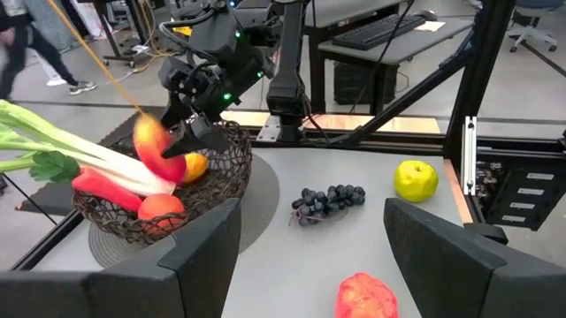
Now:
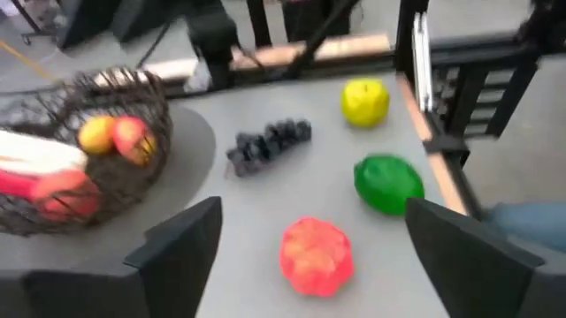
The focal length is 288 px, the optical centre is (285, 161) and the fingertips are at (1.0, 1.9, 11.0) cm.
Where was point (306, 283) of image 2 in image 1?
out of view
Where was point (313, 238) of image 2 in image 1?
[367, 291]
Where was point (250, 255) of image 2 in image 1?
[306, 297]
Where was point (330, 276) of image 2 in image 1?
out of view
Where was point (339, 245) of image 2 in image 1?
[388, 301]
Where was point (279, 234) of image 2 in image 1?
[335, 285]
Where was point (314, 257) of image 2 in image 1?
[367, 307]
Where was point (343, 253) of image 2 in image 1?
[391, 308]
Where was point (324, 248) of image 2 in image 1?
[375, 302]
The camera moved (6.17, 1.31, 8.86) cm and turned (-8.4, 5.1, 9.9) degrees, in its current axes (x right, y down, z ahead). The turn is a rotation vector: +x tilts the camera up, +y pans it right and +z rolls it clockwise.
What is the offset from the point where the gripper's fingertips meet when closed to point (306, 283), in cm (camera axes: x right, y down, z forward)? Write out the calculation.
In image 1: out of view, so can't triangulate
Estimated depth ~ 26.5 cm
Right of the camera ~ 2.0 cm
Down from the camera ~ 11.4 cm
From the fingertips = (right, down, depth) - fingertips = (2.0, 11.4, 26.5) - (1.0, 1.9, 11.0) = (1.0, 9.5, 15.5) cm
Would the fingertips close on that exact spot? no
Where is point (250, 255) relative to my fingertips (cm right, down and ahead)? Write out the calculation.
In image 1: (306, 297)
Lens distortion: small
Corrected for the turn = (306, 297) rotated by (8.4, -5.1, -9.9) degrees = (298, 245)
Shift in x = 298 - 250 = 48 px
Pixels from centre = 298 - 285 = 13 px
Depth = (focal length * move right - pixels from centre * move ahead) / shift = (288 * 6.17 - 13 * 8.86) / 48 = (1776.96 - 115.18) / 48 = 1661.78 / 48 = 34.6 cm
Right of the camera = (x - centre x) * depth / focal length = (250 - 285) * 34.6 / 288 = -4.2 cm
Down from the camera = (y - centre y) * depth / focal length = (255 - 161) * 34.6 / 288 = 11.3 cm
From the fingertips = (right, down, depth) - fingertips = (-4.2, 11.3, 34.6) - (1.0, 1.9, 11.0) = (-5.2, 9.4, 23.6) cm
Would the fingertips close on that exact spot? no
